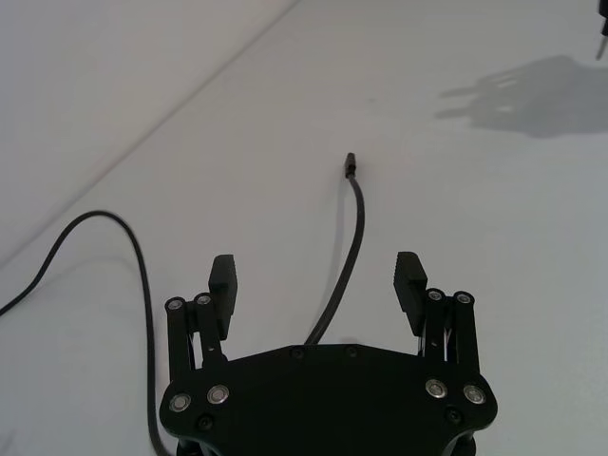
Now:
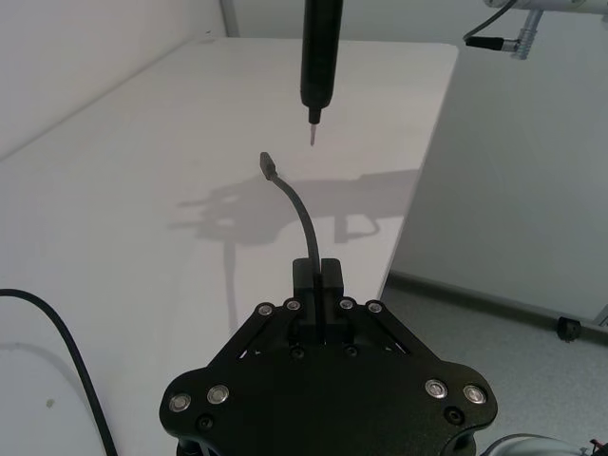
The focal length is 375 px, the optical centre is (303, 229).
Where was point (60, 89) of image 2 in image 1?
[211, 36]
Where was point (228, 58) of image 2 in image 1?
out of view
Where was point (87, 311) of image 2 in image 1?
[268, 265]
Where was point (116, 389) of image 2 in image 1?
hidden
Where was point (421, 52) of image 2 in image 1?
out of view
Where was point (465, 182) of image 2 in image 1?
out of view
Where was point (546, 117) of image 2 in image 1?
out of view
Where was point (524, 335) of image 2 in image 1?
out of view
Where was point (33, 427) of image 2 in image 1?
hidden
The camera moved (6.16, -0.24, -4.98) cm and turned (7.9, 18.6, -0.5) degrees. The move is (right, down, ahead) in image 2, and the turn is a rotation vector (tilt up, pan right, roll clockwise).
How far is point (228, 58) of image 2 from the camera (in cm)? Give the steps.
Match in image 1: out of view, so can't triangulate
Depth ≈ 69.5 cm
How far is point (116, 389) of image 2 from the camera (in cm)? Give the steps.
Match in image 1: hidden, so can't triangulate
Depth ≈ 25.0 cm
